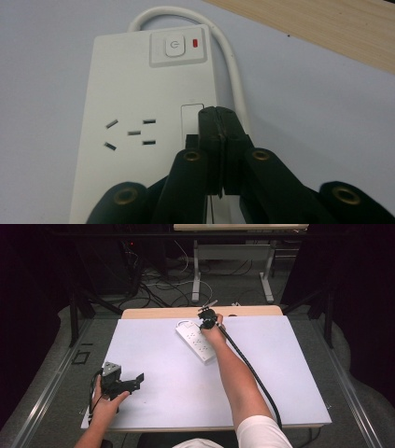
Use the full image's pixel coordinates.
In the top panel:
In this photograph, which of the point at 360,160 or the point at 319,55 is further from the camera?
the point at 319,55

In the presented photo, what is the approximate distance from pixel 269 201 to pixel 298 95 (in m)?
0.114

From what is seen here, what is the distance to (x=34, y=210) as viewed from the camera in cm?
13.3

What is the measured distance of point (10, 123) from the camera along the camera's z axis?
0.157 m

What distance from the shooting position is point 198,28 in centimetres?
14.1

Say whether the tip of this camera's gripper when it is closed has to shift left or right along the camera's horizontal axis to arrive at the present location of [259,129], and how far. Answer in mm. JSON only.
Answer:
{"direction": "right", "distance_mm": 34}

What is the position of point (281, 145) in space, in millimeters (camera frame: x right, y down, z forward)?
(57, 22, 135)

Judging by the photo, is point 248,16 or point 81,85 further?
point 248,16

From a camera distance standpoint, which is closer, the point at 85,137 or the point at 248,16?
the point at 85,137

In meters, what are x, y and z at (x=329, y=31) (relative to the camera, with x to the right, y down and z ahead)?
(0.124, -0.076, 0.189)

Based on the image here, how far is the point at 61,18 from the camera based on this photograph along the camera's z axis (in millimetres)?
192

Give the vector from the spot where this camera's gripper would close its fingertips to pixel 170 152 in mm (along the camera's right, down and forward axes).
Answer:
(-24, 17, 2)

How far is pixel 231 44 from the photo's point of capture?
16.6 cm

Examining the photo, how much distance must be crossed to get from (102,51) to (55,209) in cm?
11.0

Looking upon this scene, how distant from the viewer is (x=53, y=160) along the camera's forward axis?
0.471 feet

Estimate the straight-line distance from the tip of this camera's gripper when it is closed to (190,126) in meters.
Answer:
0.015

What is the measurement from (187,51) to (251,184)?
0.321 feet

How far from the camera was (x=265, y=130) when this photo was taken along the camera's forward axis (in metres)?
0.139

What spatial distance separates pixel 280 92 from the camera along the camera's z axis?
0.148 meters

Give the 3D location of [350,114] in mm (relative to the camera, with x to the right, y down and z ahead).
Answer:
(105, 2, 138)

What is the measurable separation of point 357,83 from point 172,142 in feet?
0.457

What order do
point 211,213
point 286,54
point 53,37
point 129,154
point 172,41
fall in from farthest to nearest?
point 53,37 → point 286,54 → point 172,41 → point 129,154 → point 211,213

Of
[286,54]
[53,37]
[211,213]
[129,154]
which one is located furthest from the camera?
[53,37]

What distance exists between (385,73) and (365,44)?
0.049 metres

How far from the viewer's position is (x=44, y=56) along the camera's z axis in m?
0.177

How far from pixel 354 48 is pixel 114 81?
0.205 metres

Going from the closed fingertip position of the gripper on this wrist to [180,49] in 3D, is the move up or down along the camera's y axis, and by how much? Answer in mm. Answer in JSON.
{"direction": "up", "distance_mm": 48}
